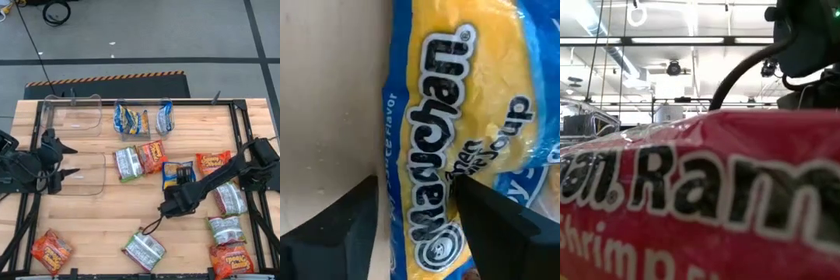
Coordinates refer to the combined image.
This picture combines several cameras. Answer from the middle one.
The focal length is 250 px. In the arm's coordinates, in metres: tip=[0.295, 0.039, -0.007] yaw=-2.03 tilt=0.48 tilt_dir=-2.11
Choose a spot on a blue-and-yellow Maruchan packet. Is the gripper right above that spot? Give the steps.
Blue-and-yellow Maruchan packet: at (476, 117)
Going straight down, the gripper lands at: (421, 183)
Gap right in the picture ≈ 0.006 m
Gap up in the picture ≈ 0.035 m
Picture right, in the arm's axes = (cos(yaw), sin(yaw)) = (cos(-2.03), sin(-2.03)) = (-0.443, -0.896)
Picture up, in the arm's axes = (-sin(yaw), cos(yaw)) = (0.896, -0.443)
Move = gap right × picture right + gap up × picture up = 0.006 × (-0.443, -0.896) + 0.035 × (0.896, -0.443) = (0.029, -0.021) m
New position = tip + move = (0.295, 0.039) + (0.029, -0.021) = (0.324, 0.018) m
Distance to move = √(0.029² + (-0.021)²) = 0.036 m
Lined up (within 0.02 m)? 0.036 ≥ 0.02, so no
